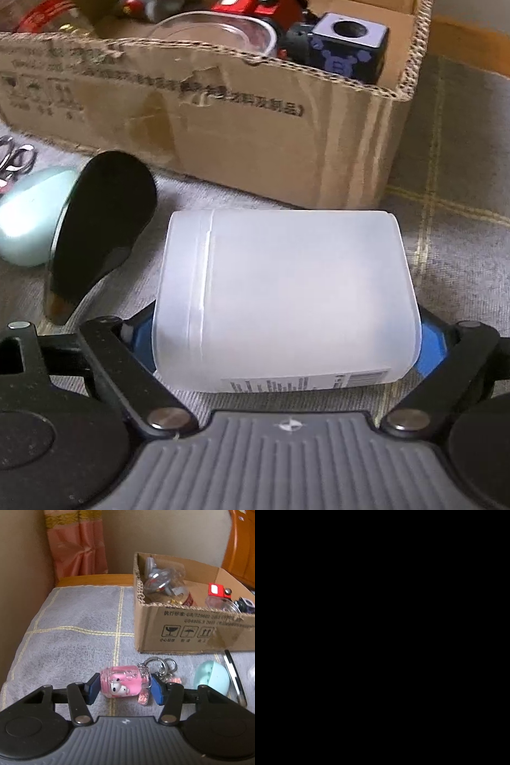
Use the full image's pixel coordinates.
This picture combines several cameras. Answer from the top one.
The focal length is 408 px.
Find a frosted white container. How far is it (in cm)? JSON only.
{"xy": [287, 296], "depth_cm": 10.9}
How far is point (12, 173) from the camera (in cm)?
20.0
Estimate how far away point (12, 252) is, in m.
0.158
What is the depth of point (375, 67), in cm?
17.9
